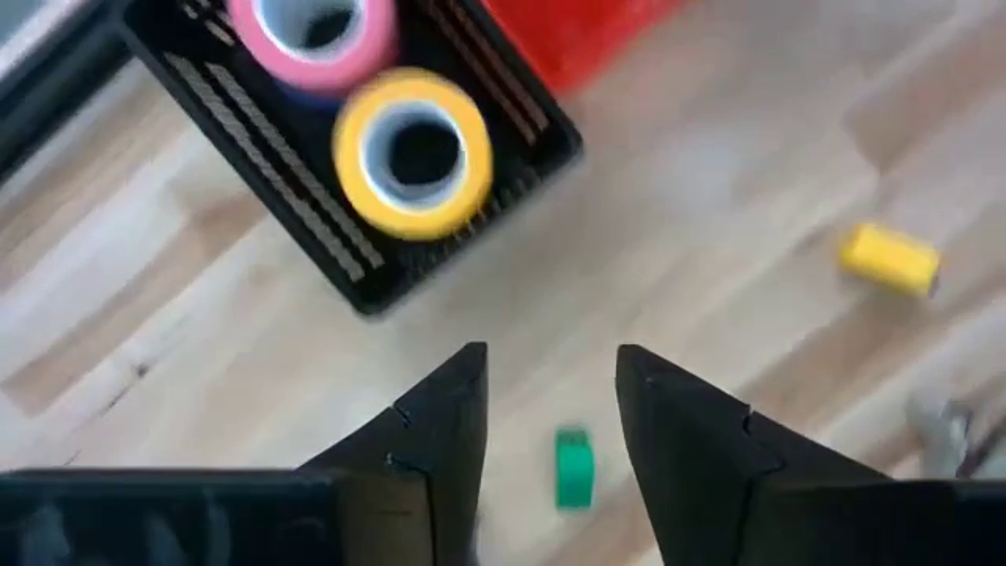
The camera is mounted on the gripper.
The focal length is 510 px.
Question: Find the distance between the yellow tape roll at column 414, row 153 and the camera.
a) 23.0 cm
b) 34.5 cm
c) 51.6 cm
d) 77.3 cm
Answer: a

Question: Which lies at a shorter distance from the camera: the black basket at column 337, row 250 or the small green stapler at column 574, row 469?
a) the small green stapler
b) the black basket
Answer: b

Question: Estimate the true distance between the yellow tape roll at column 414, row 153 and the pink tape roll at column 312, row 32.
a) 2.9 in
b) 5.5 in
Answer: a

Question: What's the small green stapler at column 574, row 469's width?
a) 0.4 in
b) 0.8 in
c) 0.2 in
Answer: b

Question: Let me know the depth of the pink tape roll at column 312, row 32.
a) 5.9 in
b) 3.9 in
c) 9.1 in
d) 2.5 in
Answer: c

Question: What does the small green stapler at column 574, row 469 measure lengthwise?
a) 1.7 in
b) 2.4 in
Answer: a

